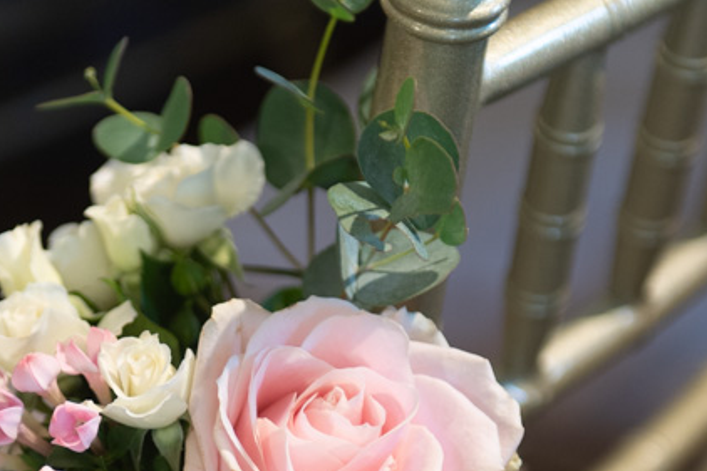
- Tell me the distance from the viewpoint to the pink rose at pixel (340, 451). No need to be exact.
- About 62 centimetres.
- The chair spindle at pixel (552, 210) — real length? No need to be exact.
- About 9 centimetres, I think.
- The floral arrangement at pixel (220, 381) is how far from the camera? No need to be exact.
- Roughly 61 centimetres.
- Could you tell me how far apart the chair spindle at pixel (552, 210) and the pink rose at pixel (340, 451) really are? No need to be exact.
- 15 centimetres
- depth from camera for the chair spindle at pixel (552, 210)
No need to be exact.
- Its depth is about 74 centimetres.
